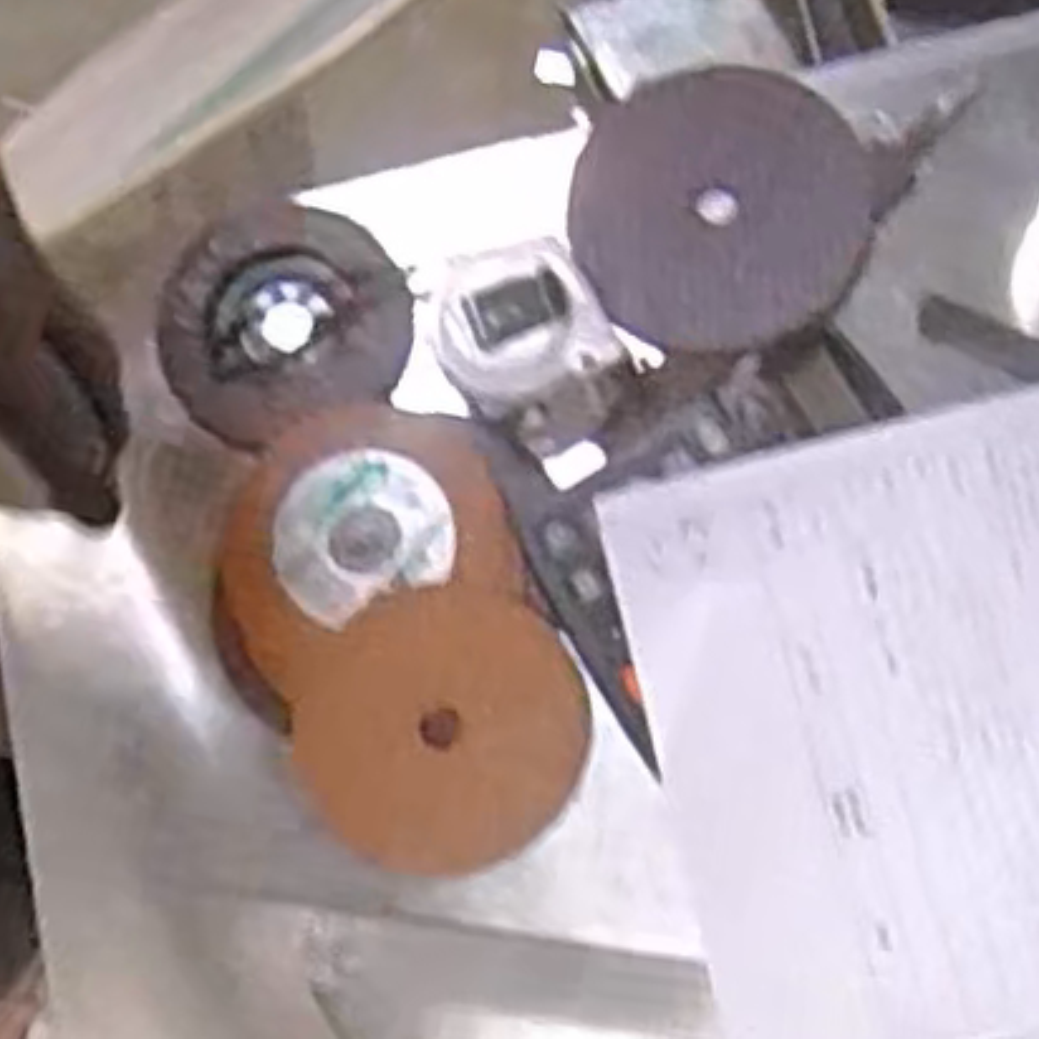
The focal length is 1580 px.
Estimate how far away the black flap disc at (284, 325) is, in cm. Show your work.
Edges: (155, 328), (414, 328)
Real size ~ 10.1 cm
Size in the image = 414 - 155 = 259 px
Distance from the camera = focal length * real size / size in the image = 1580 * 10.1 / 259 = 61.6 cm
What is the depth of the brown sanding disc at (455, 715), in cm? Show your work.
Edges: (288, 731), (591, 731)
Real size ~ 11.1 cm
Size in the image = 591 - 288 = 303 px
Distance from the camera = focal length * real size / size in the image = 1580 * 11.1 / 303 = 57.9 cm
